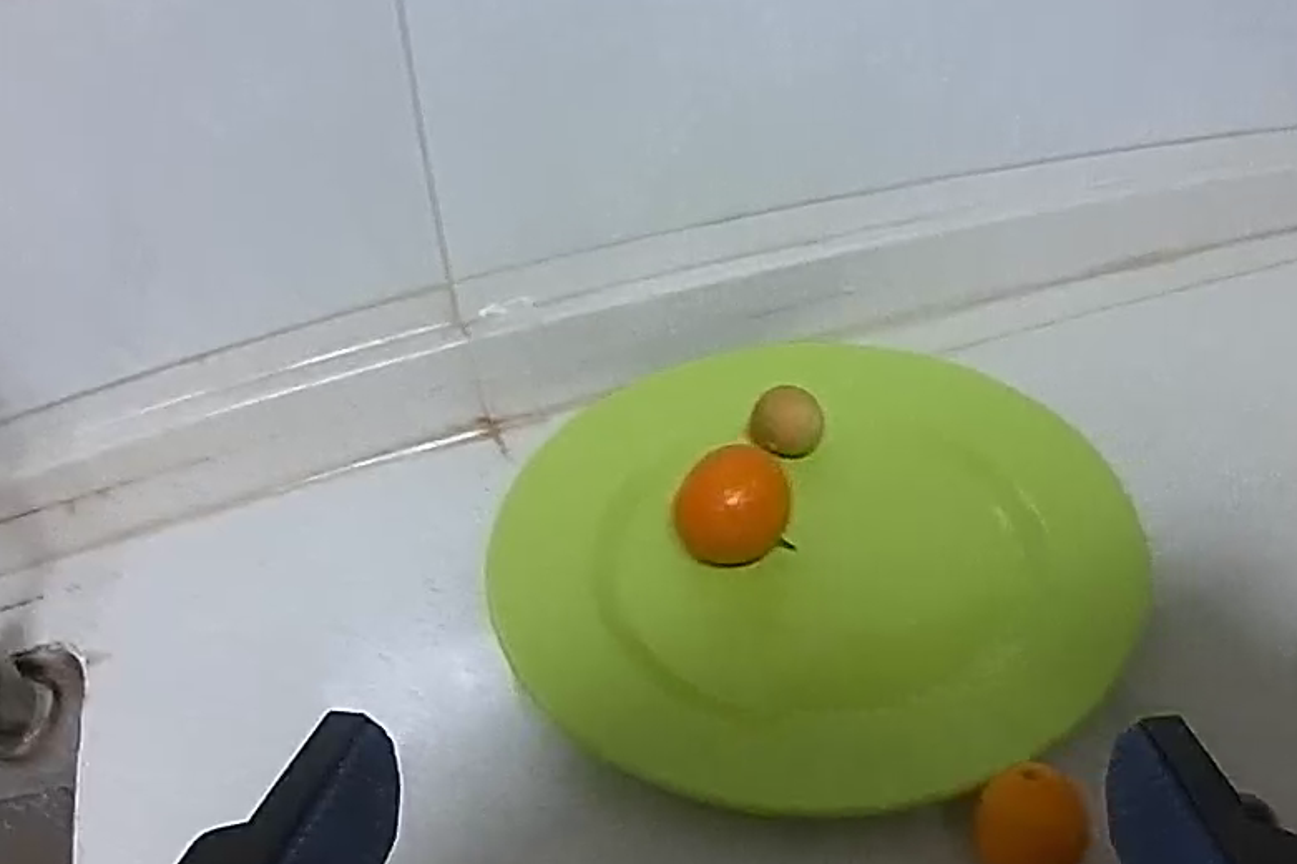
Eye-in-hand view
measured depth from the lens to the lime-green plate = 319 mm
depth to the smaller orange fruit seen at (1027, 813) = 233 mm
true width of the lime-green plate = 212 mm
